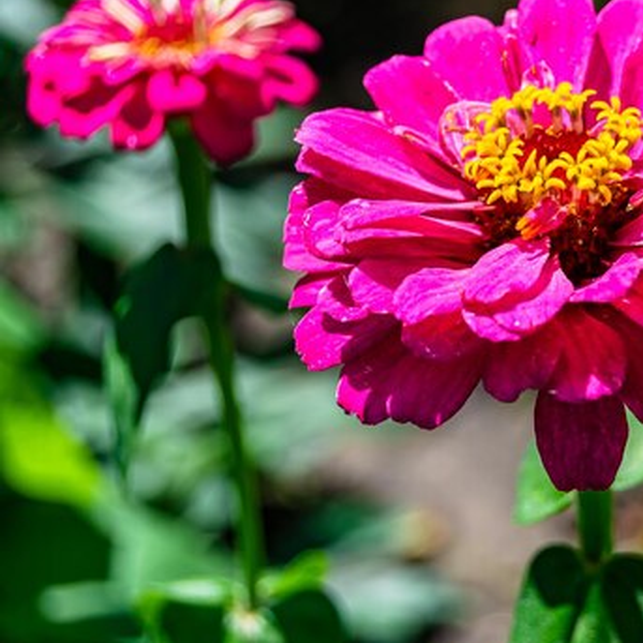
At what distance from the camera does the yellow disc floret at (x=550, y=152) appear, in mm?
335 mm

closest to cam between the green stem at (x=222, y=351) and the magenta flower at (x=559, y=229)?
the magenta flower

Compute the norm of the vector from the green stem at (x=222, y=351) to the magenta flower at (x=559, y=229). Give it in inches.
3.9 in

